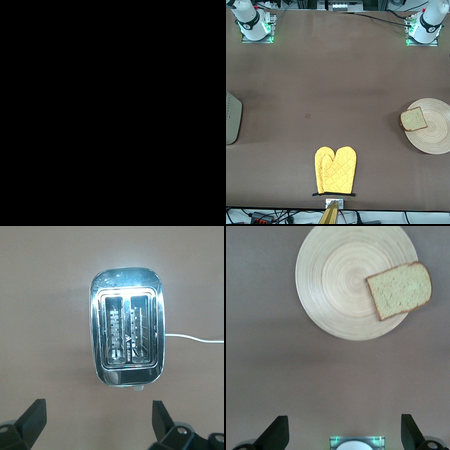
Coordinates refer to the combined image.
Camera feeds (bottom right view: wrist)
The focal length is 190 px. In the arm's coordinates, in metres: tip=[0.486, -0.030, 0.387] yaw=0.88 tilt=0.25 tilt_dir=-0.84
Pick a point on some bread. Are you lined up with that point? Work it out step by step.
Bread: at (400, 290)
Where the gripper would land: (358, 323)
Gap right in the image ~ 0.103 m
Gap up in the image ~ 0.085 m
Image right, in the arm's axes = (cos(yaw), sin(yaw)) = (cos(0.88), sin(0.88)) = (0.637, 0.771)
Image up, in the arm's axes = (-sin(yaw), cos(yaw)) = (-0.771, 0.637)
Move = gap right * image right + gap up * image up = 0.103 * (0.637, 0.771) + 0.085 * (-0.771, 0.637) = (0.000, 0.134) m
New position = tip + move = (0.486, -0.030) + (0.000, 0.134) = (0.486, 0.104) m
Length of the move = sqrt(0.000**2 + 0.134**2) = 0.134 m
Lined up (within 0.02 m)? 0.134 >= 0.02, so no
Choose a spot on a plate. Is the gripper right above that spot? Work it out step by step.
Plate: at (337, 285)
Where the gripper would land: (358, 323)
Gap right in the image ~ -0.055 m
Gap up in the image ~ 0.098 m
Image right, in the arm's axes = (cos(yaw), sin(yaw)) = (cos(0.88), sin(0.88)) = (0.637, 0.771)
Image up, in the arm's axes = (-sin(yaw), cos(yaw)) = (-0.771, 0.637)
Move = gap right * image right + gap up * image up = -0.055 * (0.637, 0.771) + 0.098 * (-0.771, 0.637) = (-0.111, 0.020) m
New position = tip + move = (0.486, -0.030) + (-0.111, 0.020) = (0.375, -0.010) m
Length of the move = sqrt((-0.111)**2 + 0.020**2) = 0.113 m
Lined up (within 0.02 m)? 0.113 >= 0.02, so no
